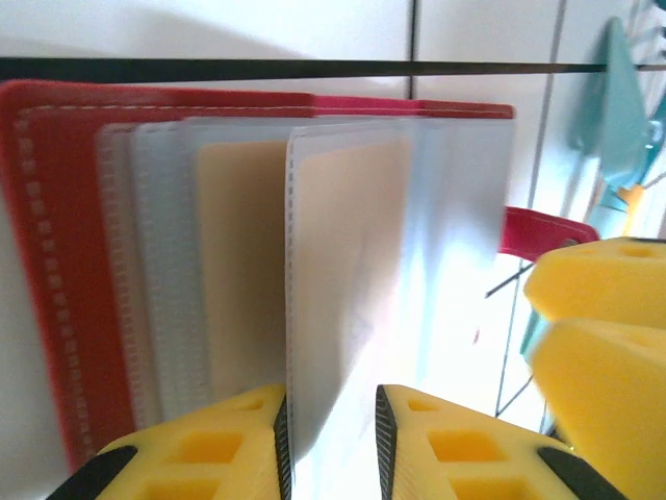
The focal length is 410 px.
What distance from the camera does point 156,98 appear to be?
73mm

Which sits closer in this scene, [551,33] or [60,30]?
[60,30]

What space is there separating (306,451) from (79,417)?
0.047 metres

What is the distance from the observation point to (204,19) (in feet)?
0.252

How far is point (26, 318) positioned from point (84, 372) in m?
0.015

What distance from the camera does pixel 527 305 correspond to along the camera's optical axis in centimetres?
24.1

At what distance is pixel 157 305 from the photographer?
0.266ft

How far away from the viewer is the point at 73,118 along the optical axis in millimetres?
65

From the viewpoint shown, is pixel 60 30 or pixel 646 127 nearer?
pixel 60 30

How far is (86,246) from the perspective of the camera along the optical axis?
0.071 m

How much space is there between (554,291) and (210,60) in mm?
110

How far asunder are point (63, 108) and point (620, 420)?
107 millimetres

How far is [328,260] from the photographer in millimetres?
87

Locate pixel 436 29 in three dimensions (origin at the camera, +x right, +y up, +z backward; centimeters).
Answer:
(3.1, 6.6, -12.2)

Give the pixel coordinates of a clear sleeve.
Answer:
(343, 261)

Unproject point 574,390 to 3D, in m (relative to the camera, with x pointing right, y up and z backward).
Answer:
(0.048, -0.027, -0.080)

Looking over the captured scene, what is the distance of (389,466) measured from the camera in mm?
79

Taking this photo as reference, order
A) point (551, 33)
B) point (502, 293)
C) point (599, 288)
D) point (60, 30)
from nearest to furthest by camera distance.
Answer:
point (60, 30) < point (599, 288) < point (551, 33) < point (502, 293)
